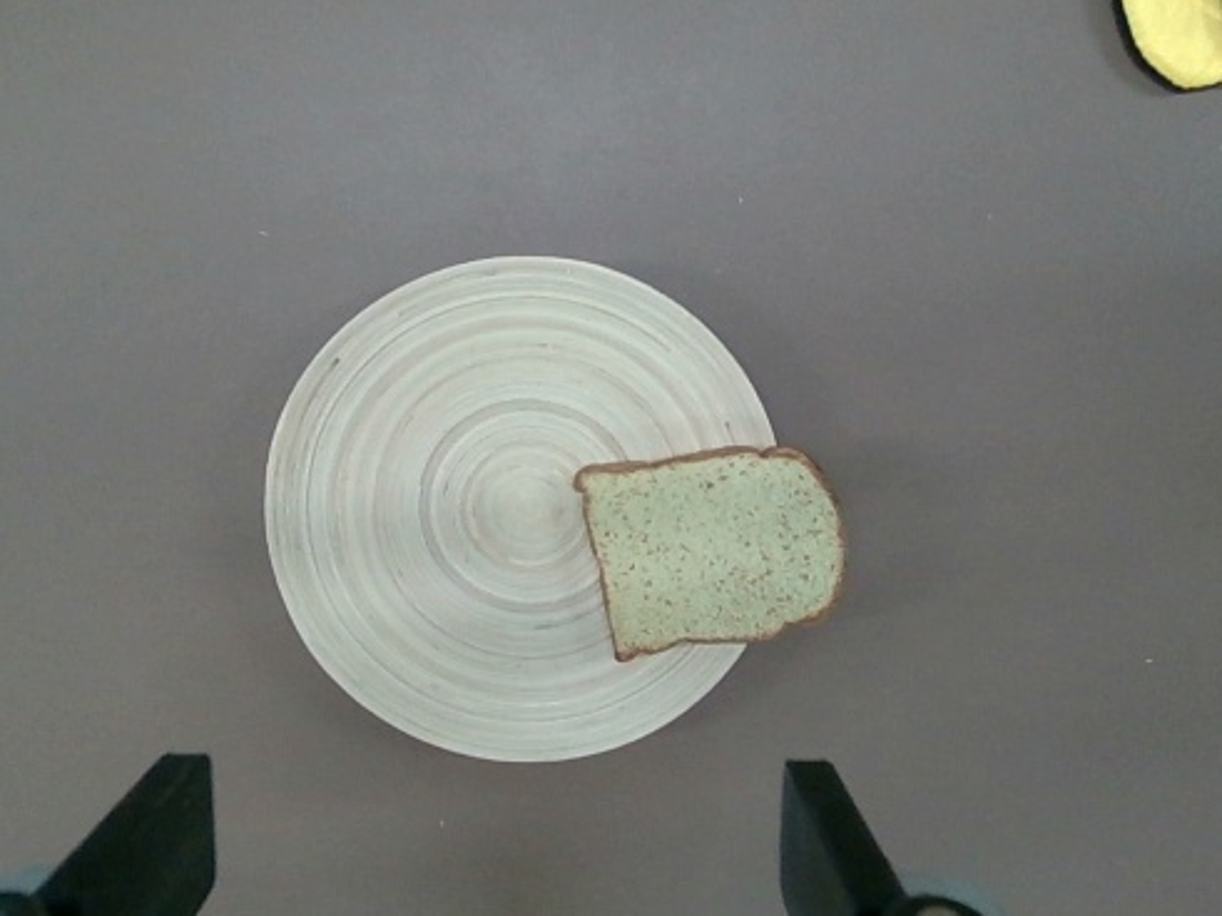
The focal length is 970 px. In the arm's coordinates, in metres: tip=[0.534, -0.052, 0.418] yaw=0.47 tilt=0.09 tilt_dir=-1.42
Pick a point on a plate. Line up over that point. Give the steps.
Plate: at (434, 526)
Spot straight below the gripper: (564, 401)
Offset right in the image ≈ -0.081 m
Offset up in the image ≈ -0.076 m
Image right, in the arm's axes = (cos(yaw), sin(yaw)) = (cos(0.47), sin(0.47)) = (0.892, 0.453)
Image up, in the arm's axes = (-sin(yaw), cos(yaw)) = (-0.453, 0.892)
Move = offset right * image right + offset up * image up = -0.081 * (0.892, 0.453) + (-0.076) * (-0.453, 0.892) = (-0.038, -0.104) m
Target = tip + move = (0.534, -0.052) + (-0.038, -0.104) = (0.496, -0.156) m
Distance to move = sqrt((-0.038)^2 + (-0.104)^2) = 0.111 m
Lined up before the move (within 0.02 m)? 0.111 >= 0.02, so no
